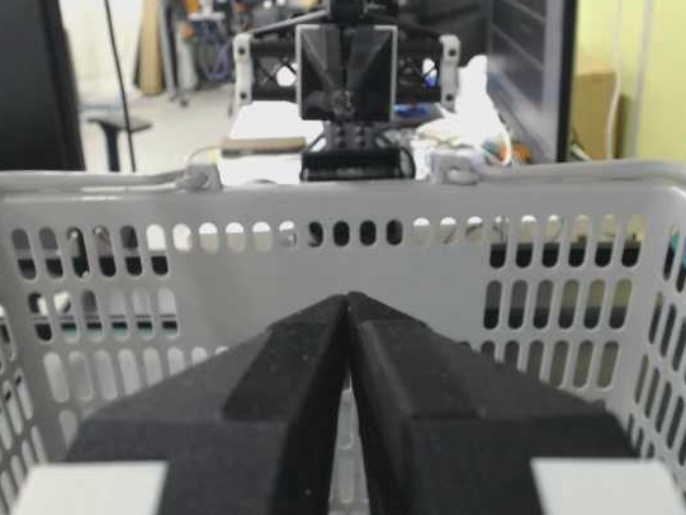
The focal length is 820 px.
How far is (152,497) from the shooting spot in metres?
0.078

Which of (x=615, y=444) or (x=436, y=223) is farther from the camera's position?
(x=436, y=223)

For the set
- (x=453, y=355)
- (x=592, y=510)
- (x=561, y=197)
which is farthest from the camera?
(x=561, y=197)

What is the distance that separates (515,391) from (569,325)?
0.313m

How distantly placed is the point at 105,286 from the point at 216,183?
0.075m

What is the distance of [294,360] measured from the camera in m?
0.113

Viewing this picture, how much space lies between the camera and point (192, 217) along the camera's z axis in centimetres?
39.2

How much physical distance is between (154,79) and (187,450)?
4.440 meters

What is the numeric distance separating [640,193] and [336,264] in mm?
147

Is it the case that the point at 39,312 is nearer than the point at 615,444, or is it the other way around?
the point at 615,444

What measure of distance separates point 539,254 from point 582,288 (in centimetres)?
3.0

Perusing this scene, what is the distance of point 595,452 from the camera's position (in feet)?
0.263

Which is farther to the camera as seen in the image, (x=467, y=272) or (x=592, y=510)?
(x=467, y=272)

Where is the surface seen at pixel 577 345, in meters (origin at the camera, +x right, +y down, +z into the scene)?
(0.116, 0.044, 0.407)

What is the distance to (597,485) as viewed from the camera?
3.06 inches

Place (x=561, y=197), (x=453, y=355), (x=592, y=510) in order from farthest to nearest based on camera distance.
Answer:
(x=561, y=197) > (x=453, y=355) > (x=592, y=510)

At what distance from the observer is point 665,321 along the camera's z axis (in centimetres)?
38.7

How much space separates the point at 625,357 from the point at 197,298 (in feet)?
0.702

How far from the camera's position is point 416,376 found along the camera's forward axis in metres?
0.104

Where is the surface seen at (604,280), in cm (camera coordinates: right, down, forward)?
(12.6, 1.1, 39.8)

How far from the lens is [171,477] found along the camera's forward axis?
79 mm

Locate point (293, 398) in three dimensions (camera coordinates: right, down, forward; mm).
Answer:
(-6, 17, 100)

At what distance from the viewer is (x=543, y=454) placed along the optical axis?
0.080 metres
